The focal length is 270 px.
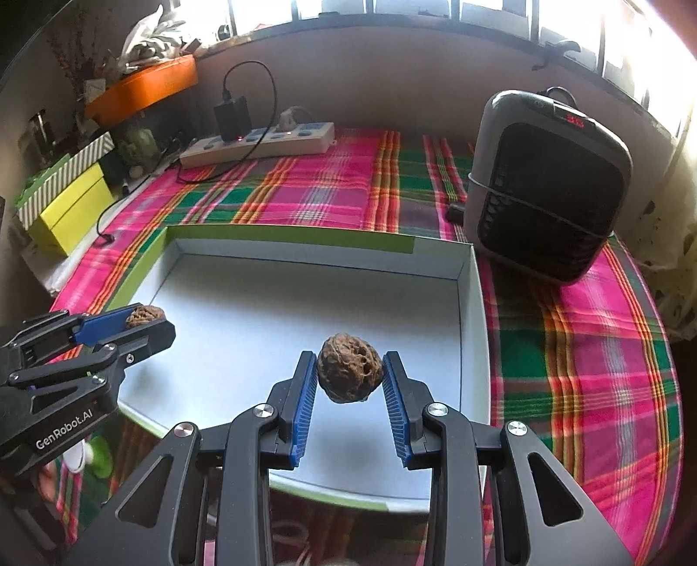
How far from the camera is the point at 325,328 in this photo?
0.16 metres

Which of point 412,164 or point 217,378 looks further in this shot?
point 412,164

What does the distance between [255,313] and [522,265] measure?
0.639ft

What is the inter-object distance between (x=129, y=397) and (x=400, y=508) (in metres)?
0.18

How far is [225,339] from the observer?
161 millimetres

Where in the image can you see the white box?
(472, 330)

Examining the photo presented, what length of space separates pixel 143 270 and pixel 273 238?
113 millimetres

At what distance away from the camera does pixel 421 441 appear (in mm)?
67

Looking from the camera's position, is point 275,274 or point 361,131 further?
point 361,131

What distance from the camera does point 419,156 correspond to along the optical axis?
31.5 cm

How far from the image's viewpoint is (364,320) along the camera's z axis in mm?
165

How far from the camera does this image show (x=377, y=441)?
0.397 feet

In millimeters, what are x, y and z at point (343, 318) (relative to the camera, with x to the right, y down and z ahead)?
(-2, 16, 166)

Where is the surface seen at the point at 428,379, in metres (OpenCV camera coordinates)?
(0.046, 0.049, 0.139)

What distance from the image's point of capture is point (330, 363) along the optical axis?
0.344ft

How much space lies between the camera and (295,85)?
37.8 cm

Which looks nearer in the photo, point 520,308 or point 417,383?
point 417,383

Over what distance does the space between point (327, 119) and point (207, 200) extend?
28.5 centimetres

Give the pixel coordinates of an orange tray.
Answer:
[144, 87]
